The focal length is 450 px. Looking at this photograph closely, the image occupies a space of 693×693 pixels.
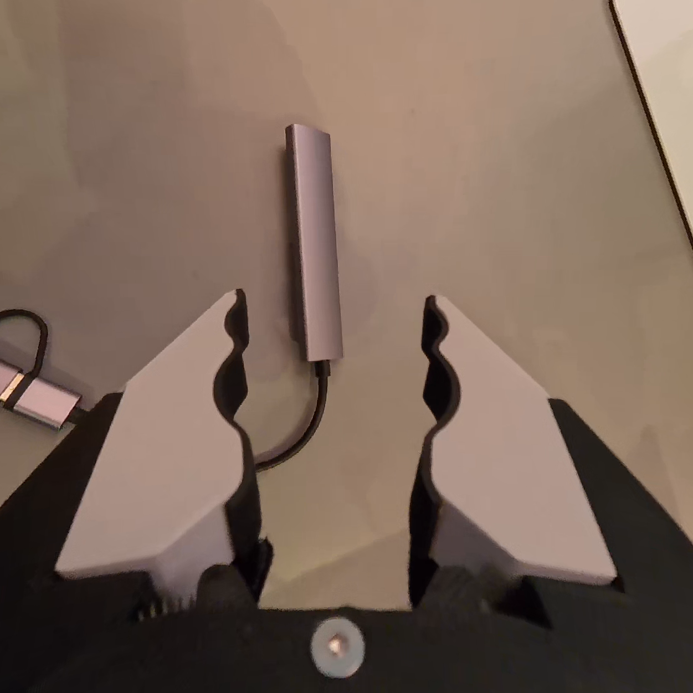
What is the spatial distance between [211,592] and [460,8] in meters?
0.273

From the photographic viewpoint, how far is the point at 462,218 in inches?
8.97

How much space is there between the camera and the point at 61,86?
0.185m

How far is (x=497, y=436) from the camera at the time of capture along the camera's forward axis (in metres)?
0.083

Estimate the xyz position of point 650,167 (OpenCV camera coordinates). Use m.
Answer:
(0.170, -0.100, 0.251)

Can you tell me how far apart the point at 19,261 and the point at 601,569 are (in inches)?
8.70

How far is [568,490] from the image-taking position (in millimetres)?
74

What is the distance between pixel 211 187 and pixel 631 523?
0.639 ft

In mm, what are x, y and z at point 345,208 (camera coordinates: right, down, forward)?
(0, -67, 215)

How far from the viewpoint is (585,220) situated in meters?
0.243

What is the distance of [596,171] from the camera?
24.4 centimetres

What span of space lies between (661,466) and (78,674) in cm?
29.8

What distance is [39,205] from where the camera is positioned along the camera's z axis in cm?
18.5

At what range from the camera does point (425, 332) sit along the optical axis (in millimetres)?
135

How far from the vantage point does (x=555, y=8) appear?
0.236 m

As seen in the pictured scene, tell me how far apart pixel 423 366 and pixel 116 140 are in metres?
0.175

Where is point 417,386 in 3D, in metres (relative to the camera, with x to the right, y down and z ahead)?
(0.036, 0.020, 0.225)
